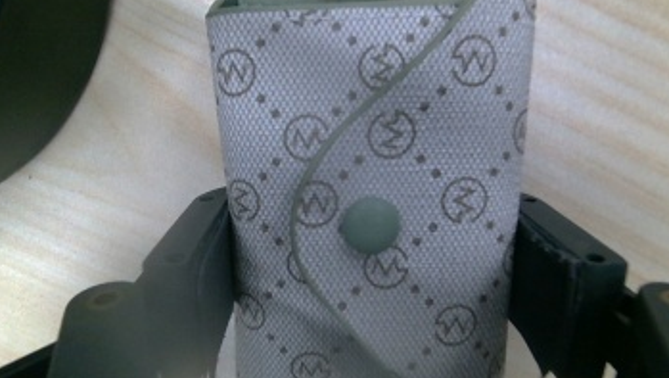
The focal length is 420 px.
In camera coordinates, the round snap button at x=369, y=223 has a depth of 7.0 cm.
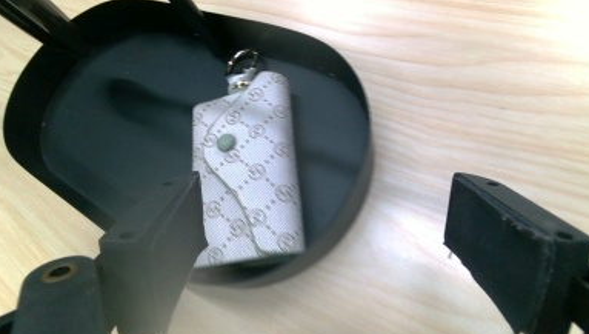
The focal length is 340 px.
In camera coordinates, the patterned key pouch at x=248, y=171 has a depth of 17.1 cm.
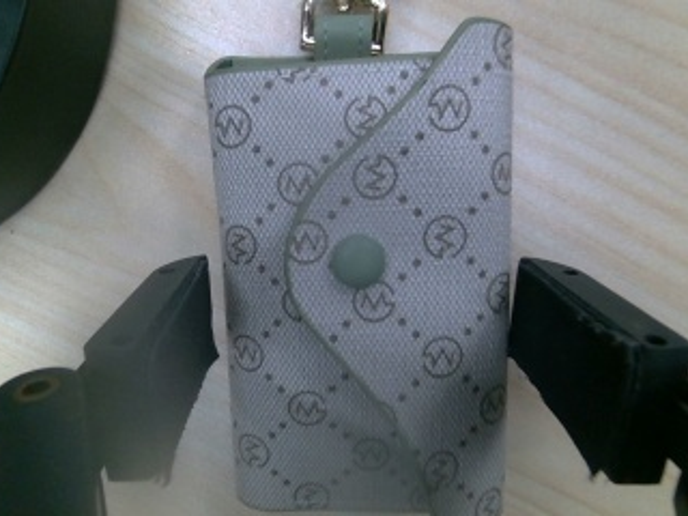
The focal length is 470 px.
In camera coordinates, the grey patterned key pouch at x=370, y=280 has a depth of 9.1 cm.
